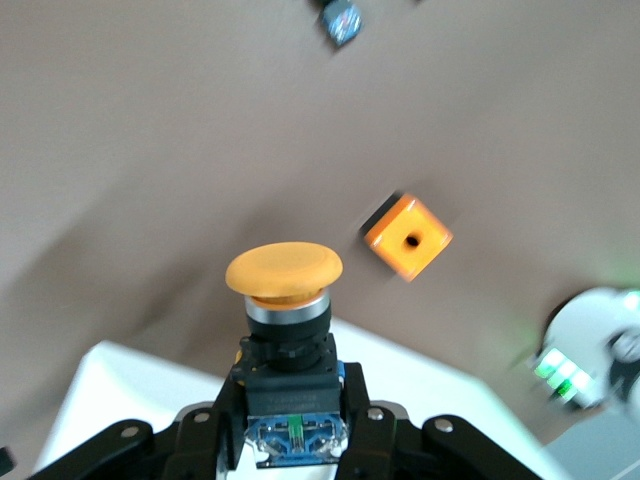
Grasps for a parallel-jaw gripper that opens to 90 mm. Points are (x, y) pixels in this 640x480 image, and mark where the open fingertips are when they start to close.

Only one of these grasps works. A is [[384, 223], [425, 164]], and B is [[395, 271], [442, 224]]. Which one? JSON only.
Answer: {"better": "B", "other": "finger_hits_object"}

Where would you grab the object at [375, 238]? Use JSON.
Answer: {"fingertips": [[382, 260], [426, 207]]}

